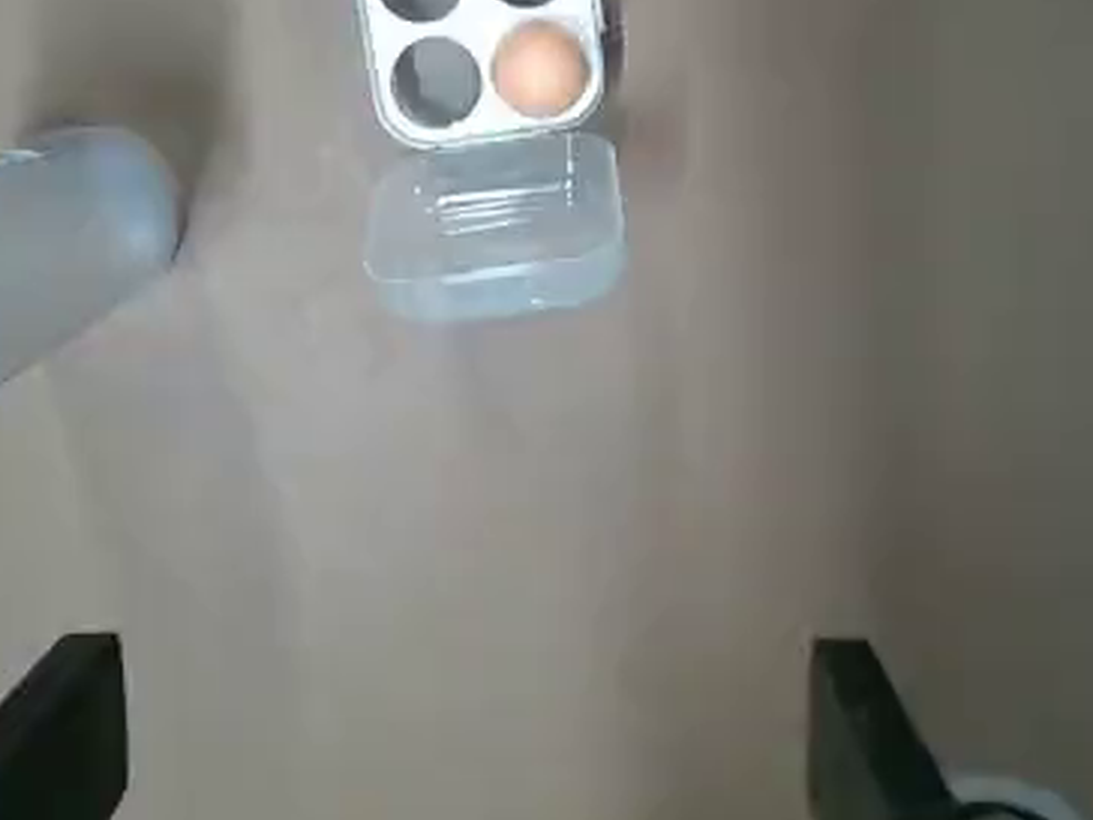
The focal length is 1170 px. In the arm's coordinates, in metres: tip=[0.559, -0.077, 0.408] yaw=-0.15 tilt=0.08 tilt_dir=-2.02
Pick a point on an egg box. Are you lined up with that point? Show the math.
Egg box: at (502, 223)
Where the gripper would land: (545, 259)
Offset right in the image ≈ -0.022 m
Offset up in the image ≈ -0.001 m
Image right, in the arm's axes = (cos(yaw), sin(yaw)) = (cos(-0.15), sin(-0.15)) = (0.989, -0.149)
Image up, in the arm's axes = (-sin(yaw), cos(yaw)) = (0.149, 0.989)
Move = offset right × image right + offset up × image up = -0.022 × (0.989, -0.149) + (-0.001) × (0.149, 0.989) = (-0.022, 0.002) m
Target = tip + move = (0.559, -0.077) + (-0.022, 0.002) = (0.537, -0.075) m
Length of the move = √((-0.022)² + 0.002²) = 0.022 m
Lined up (within 0.02 m)? 0.022 ≥ 0.02, so no
